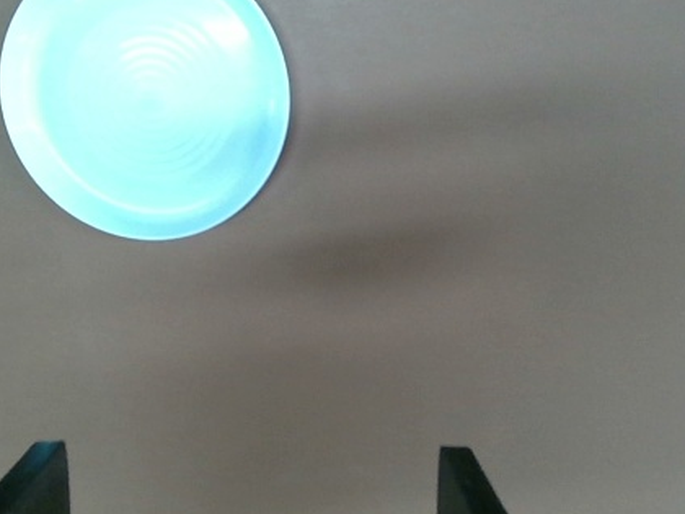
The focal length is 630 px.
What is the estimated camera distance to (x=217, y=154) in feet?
1.358

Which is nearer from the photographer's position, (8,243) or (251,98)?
(251,98)

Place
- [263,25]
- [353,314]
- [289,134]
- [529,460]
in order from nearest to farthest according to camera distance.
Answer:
[263,25] → [289,134] → [353,314] → [529,460]

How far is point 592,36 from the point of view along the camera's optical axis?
15.80 inches

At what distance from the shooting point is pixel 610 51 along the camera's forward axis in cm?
40.4

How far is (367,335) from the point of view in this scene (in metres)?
0.461

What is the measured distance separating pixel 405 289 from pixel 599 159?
155 millimetres

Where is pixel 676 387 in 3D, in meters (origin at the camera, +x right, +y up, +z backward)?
(0.243, -0.095, -0.479)

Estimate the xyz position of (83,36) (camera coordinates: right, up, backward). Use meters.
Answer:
(-0.167, 0.142, -0.390)

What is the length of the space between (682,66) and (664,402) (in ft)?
0.789

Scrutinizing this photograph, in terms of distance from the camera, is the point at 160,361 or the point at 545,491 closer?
the point at 160,361

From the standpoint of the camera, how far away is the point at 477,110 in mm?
414

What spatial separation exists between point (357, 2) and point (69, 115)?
202 mm

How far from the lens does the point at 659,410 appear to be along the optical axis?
0.484 meters

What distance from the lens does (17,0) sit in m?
0.385

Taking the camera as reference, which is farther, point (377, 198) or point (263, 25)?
point (377, 198)

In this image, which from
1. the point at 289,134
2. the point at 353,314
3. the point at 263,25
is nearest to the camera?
the point at 263,25

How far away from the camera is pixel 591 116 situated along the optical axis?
0.417 metres

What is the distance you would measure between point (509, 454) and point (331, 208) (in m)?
0.235

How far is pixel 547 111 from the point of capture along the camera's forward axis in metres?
0.415

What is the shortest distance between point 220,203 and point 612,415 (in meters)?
0.327

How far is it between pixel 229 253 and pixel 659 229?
0.295 meters

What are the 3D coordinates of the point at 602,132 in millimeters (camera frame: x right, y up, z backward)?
(169, 82, -420)
